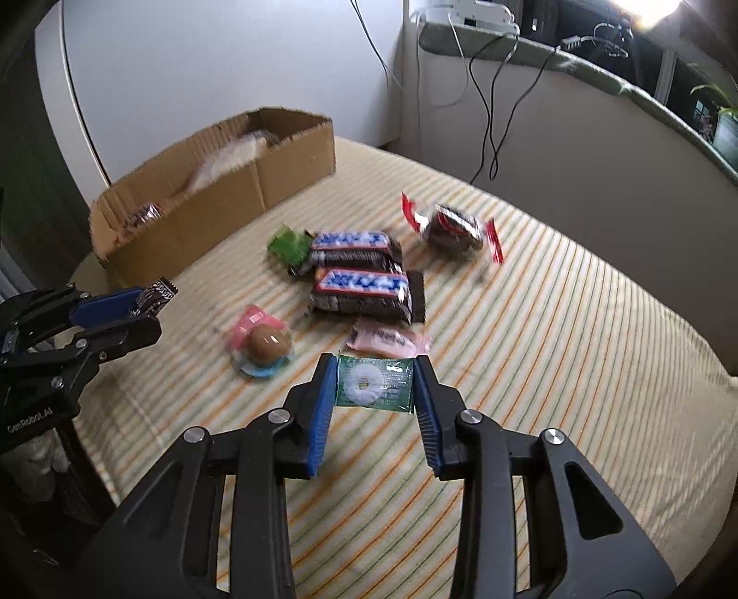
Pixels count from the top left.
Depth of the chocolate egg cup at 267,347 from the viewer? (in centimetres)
15.7 centimetres.
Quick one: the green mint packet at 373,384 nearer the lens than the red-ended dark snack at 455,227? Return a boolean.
True
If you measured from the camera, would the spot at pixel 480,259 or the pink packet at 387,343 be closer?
The pink packet at 387,343.
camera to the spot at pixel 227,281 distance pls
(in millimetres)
206 millimetres.
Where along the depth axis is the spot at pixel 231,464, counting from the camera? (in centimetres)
6.0 centimetres.
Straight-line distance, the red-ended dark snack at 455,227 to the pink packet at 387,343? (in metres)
0.098 metres.
